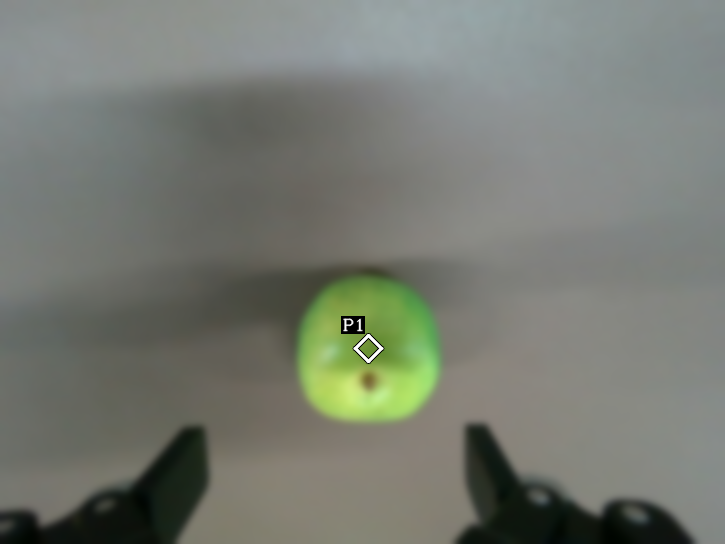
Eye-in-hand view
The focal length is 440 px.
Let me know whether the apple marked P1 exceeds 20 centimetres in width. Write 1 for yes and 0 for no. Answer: 0
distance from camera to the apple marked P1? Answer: Maybe 21.7 centimetres.
